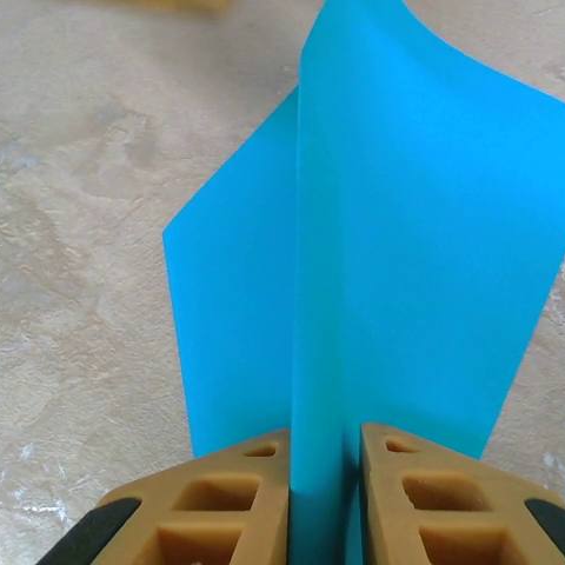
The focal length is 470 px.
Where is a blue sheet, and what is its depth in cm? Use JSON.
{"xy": [370, 256], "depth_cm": 12.1}
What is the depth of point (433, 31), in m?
0.168
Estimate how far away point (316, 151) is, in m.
0.138
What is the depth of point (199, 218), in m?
0.130
